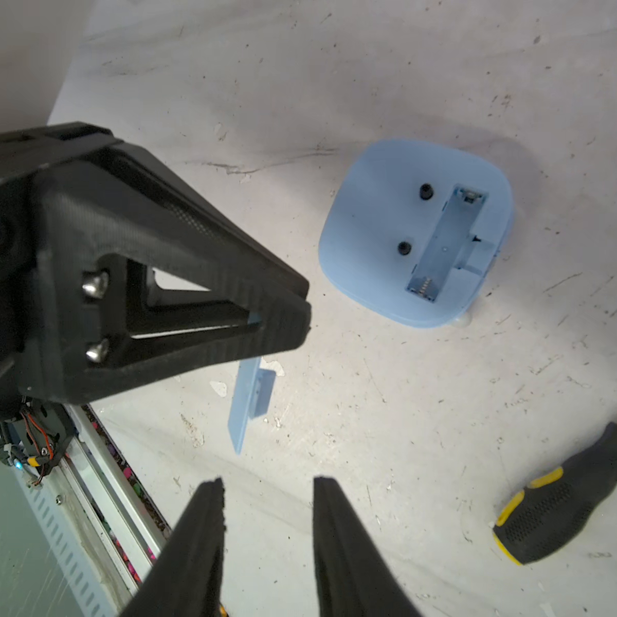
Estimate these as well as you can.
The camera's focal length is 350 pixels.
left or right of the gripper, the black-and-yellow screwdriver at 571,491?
Right.
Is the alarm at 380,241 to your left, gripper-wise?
No.
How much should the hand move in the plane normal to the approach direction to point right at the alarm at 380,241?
Right by 0.065 m and up by 0.028 m.
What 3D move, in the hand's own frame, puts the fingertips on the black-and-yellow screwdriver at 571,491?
Right by 0.148 m, down by 0.064 m and forward by 0.050 m.
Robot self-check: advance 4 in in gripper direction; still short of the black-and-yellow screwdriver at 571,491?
No.
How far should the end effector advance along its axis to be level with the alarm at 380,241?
0.128 m.
